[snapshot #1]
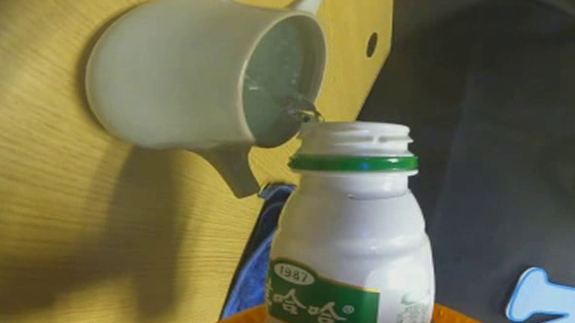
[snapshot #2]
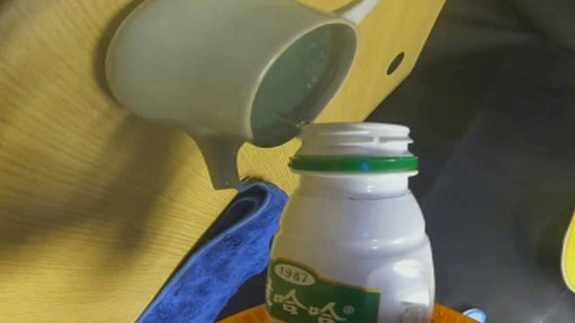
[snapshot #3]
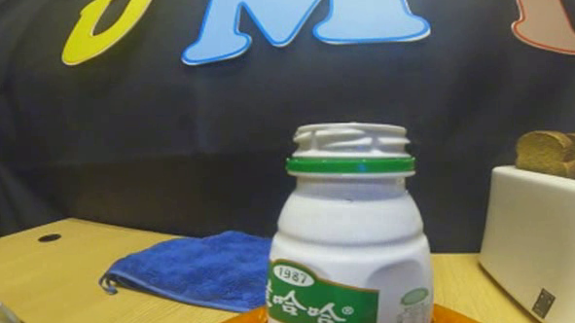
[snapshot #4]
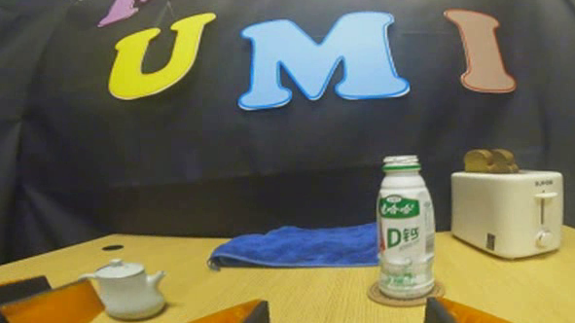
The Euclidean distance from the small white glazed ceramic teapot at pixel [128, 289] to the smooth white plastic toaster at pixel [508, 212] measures 21.0 inches.
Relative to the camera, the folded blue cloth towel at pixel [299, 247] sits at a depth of 18.6 inches.
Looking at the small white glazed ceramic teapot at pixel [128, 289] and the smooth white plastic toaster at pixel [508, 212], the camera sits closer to the small white glazed ceramic teapot.
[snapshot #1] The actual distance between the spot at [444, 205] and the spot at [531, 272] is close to 8.0 inches.
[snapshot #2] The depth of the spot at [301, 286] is 3.2 inches.
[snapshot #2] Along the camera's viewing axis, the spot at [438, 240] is 15.6 inches out.
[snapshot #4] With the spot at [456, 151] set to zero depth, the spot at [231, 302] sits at -9.0 inches.
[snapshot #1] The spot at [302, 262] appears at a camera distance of 3.2 inches.
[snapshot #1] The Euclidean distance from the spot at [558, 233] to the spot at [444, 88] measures 14.5 inches.
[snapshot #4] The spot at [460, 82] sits 21.0 inches from the camera.
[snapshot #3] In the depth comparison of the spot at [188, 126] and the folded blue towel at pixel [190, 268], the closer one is the folded blue towel at pixel [190, 268].
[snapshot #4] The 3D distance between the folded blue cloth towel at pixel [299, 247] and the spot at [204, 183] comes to 11.9 inches.
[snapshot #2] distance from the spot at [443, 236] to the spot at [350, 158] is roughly 16.0 inches
